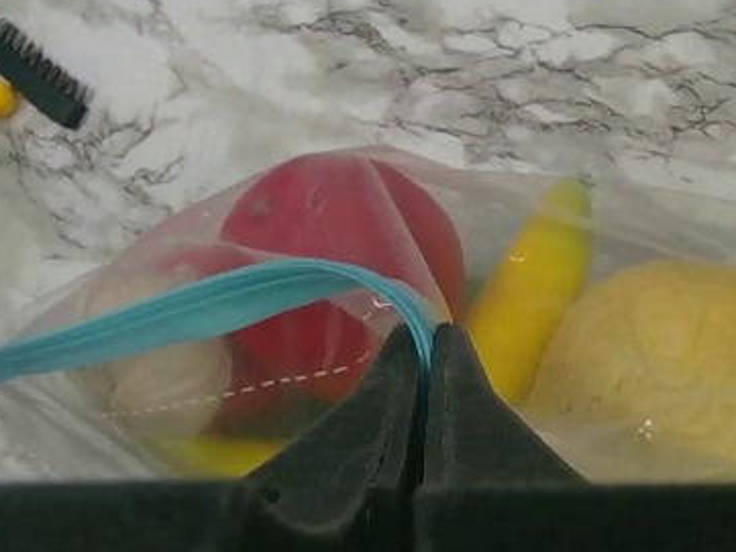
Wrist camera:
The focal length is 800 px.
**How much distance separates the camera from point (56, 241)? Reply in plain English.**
It's 43.0 cm away.

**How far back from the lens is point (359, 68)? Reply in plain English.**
The depth is 37.3 cm.

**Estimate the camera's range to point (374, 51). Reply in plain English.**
Its depth is about 37.1 cm.

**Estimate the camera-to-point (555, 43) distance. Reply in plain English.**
About 34.0 cm from the camera.

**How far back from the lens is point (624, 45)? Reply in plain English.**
32.9 cm or so.

